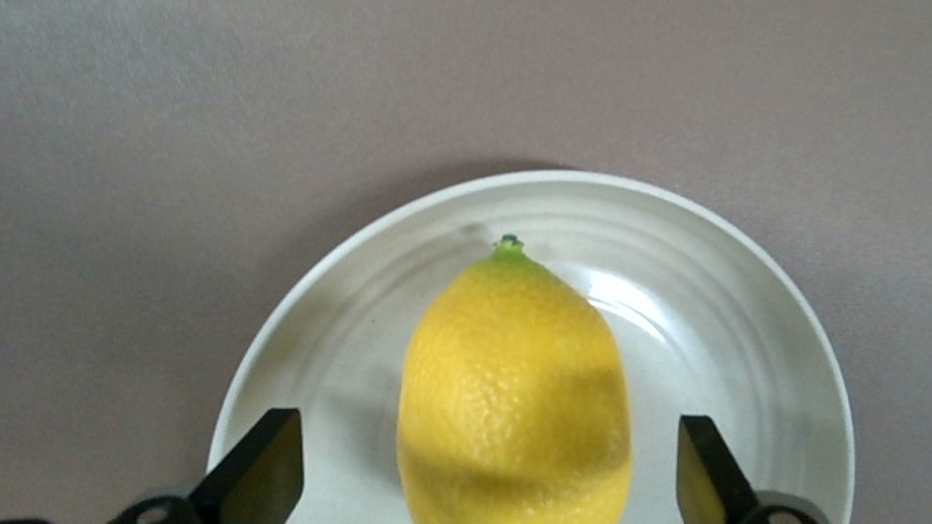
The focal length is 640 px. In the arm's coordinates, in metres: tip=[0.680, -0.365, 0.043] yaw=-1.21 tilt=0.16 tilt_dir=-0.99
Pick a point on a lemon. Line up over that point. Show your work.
Lemon: pixel (513, 403)
Going straight down, the gripper lands at: (491, 444)
Offset right in the image ≈ 0.004 m
Offset up in the image ≈ 0.016 m
Image right, in the arm's axes = (cos(yaw), sin(yaw)) = (cos(-1.21), sin(-1.21)) = (0.353, -0.936)
Image up, in the arm's axes = (-sin(yaw), cos(yaw)) = (0.936, 0.353)
Move = offset right × image right + offset up × image up = 0.004 × (0.353, -0.936) + 0.016 × (0.936, 0.353) = (0.016, 0.002) m
New position = tip + move = (0.680, -0.365) + (0.016, 0.002) = (0.696, -0.363) m
Distance to move = √(0.016² + 0.002²) = 0.016 m
Lined up before moving (within 0.02 m)? 0.016 < 0.02, so yes
